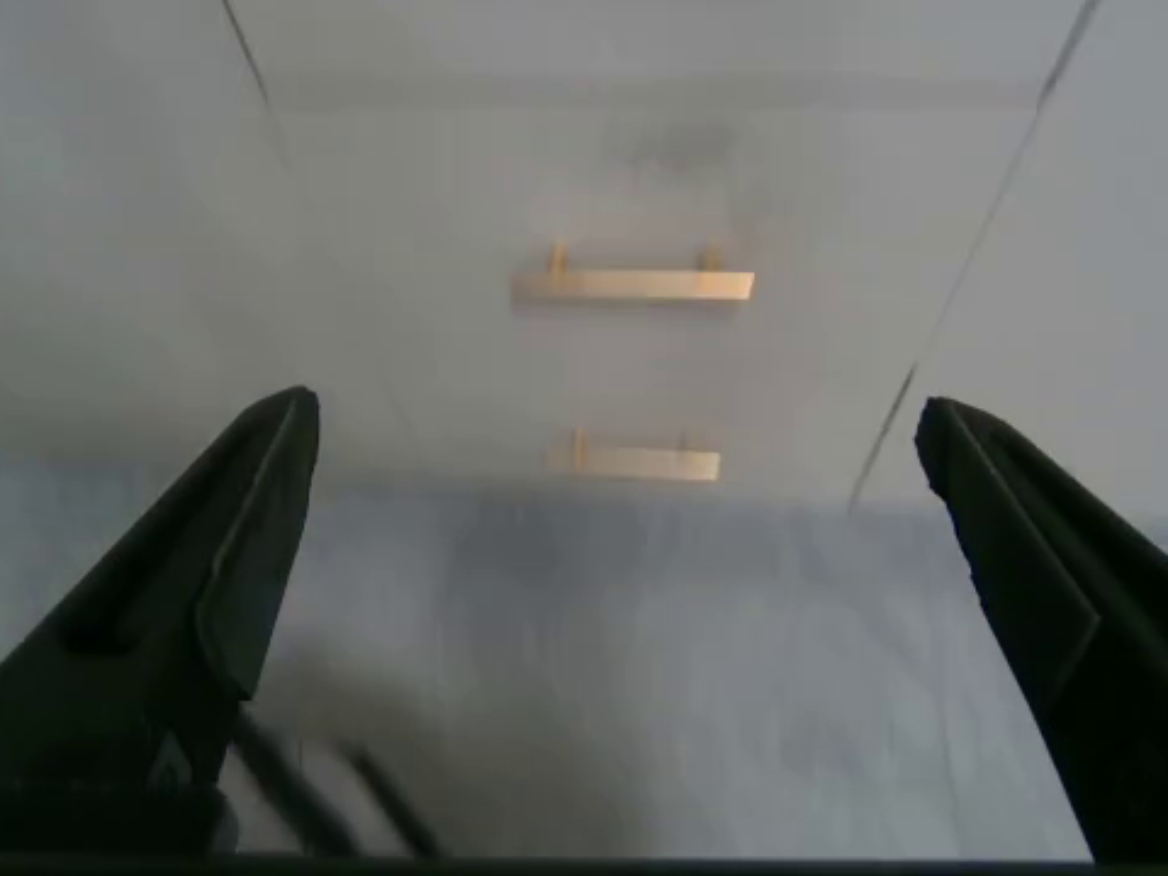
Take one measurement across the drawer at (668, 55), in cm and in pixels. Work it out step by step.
Actual span ≈ 37.2 cm
Endpoints: (254, 55), (1054, 55)
Span in the image = 1054 - 254 = 800 px
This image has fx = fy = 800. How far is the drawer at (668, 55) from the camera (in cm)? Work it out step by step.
Depth = focal length · actual span / span in the image = 800 · 37.2 / 800 = 37.2 cm
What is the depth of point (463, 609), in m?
0.80
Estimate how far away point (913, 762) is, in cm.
70.0
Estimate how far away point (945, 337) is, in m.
0.52
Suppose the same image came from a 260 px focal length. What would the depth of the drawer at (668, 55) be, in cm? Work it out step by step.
Depth = focal length · actual span / span in the image = 260 · 37.2 / 800 = 12.1 cm
